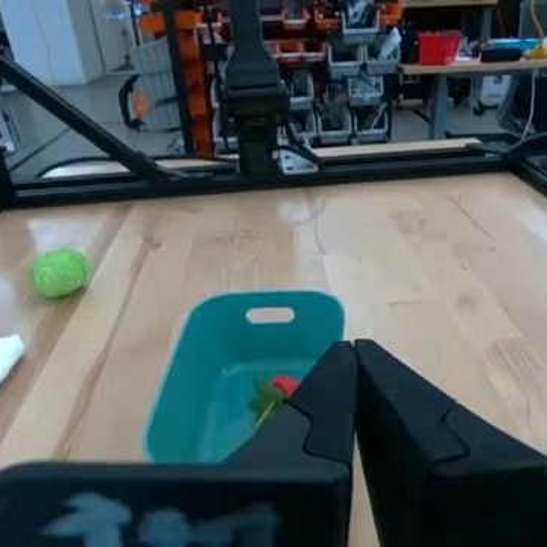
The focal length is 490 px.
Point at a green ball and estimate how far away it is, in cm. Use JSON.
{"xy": [63, 268], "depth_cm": 45.9}
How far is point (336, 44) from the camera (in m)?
2.058
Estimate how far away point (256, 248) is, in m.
0.548
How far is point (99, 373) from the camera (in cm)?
37.5
